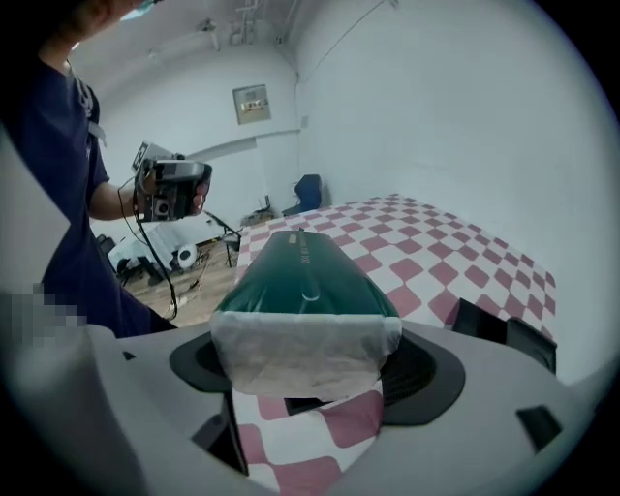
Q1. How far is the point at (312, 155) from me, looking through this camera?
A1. Estimated at 1.75 m.

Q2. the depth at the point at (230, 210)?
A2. The camera is 2.12 m from the point at (230, 210).

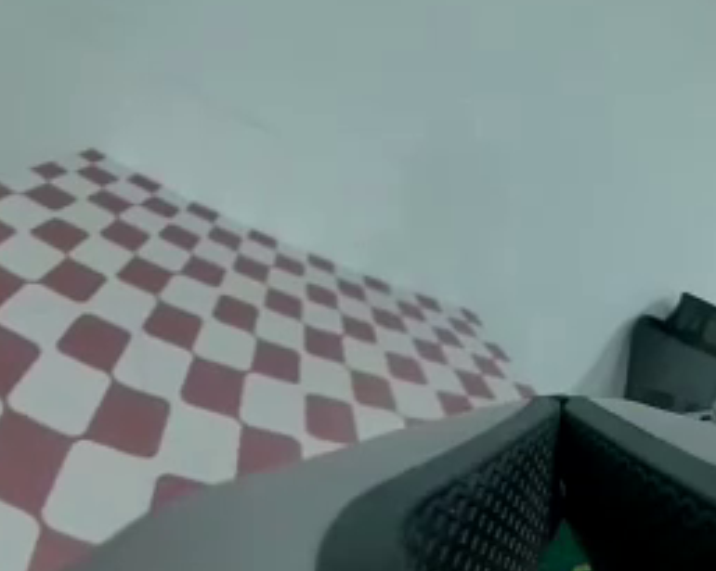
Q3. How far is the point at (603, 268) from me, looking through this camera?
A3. Estimated at 1.15 m.

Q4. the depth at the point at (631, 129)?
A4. The camera is 0.97 m from the point at (631, 129).

